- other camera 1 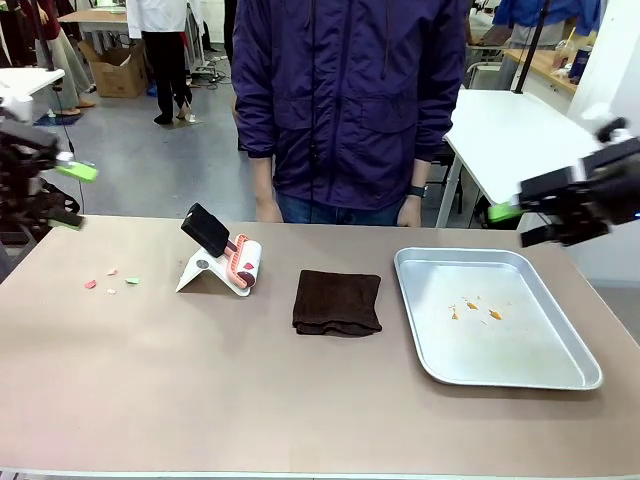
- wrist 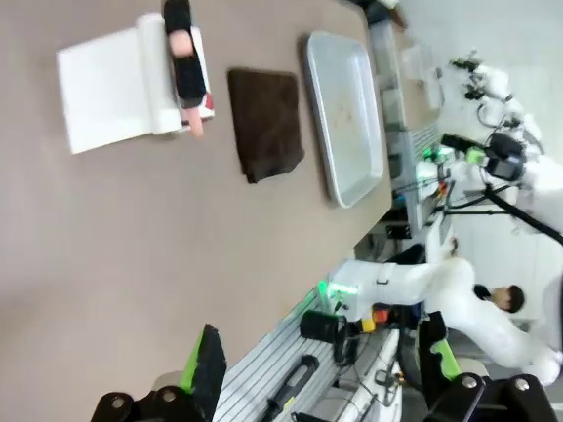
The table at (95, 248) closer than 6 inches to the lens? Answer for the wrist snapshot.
no
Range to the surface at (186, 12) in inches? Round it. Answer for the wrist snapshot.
9
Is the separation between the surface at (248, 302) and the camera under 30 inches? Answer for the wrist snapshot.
yes
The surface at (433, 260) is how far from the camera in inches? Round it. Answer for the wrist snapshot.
88
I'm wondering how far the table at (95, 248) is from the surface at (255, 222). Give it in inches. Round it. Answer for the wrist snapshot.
10
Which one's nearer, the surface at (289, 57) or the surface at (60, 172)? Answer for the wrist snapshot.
surface at (60, 172)
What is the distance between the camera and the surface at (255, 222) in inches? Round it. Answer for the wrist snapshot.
20
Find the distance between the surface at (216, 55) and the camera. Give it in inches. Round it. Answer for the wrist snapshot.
18
